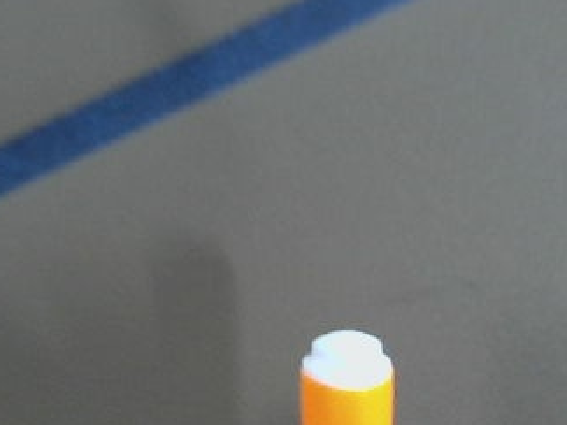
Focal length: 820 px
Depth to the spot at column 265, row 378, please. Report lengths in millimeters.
About 184 millimetres
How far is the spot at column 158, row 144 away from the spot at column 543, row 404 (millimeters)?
About 106 millimetres
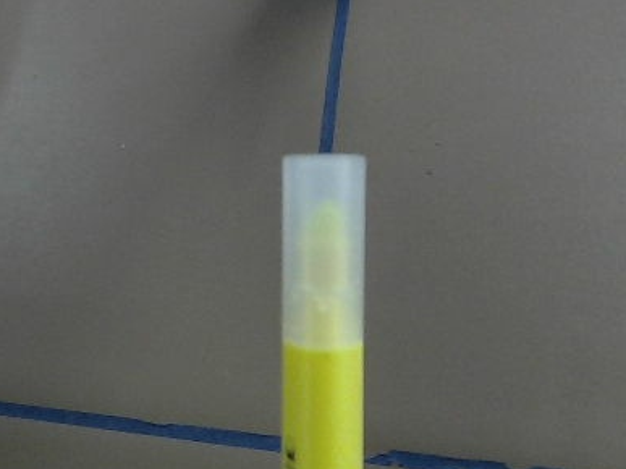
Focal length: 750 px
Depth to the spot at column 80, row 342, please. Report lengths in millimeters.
About 540 millimetres
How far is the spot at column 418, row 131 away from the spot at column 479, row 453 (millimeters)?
About 214 millimetres
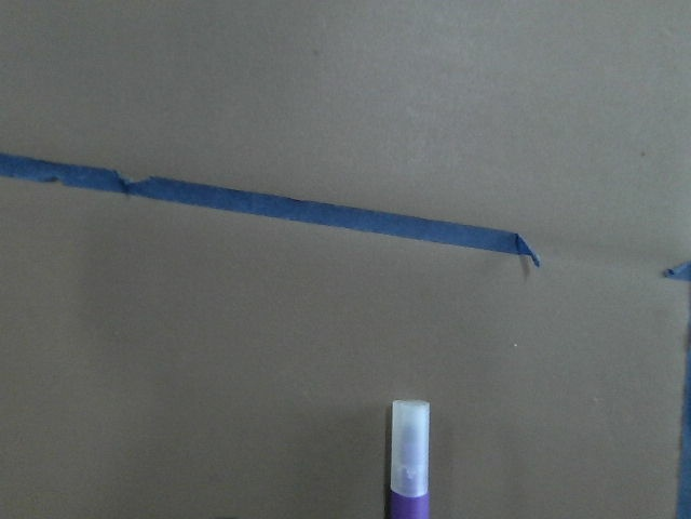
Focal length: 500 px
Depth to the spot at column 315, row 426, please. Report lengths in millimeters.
About 215 millimetres
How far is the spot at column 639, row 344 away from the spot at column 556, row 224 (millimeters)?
About 66 millimetres
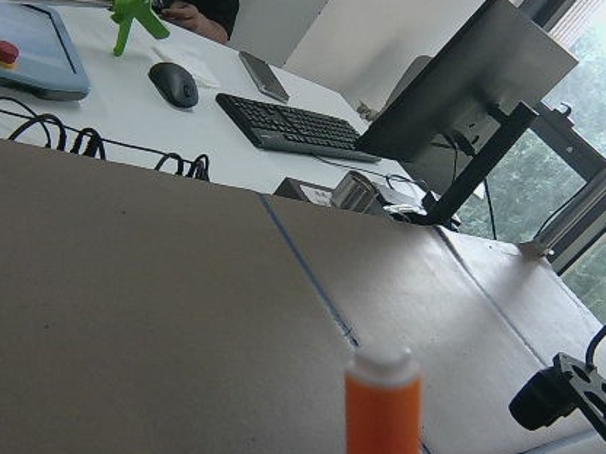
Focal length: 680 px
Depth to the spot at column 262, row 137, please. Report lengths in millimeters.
About 1218 millimetres
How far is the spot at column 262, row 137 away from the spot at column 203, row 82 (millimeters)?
About 169 millimetres
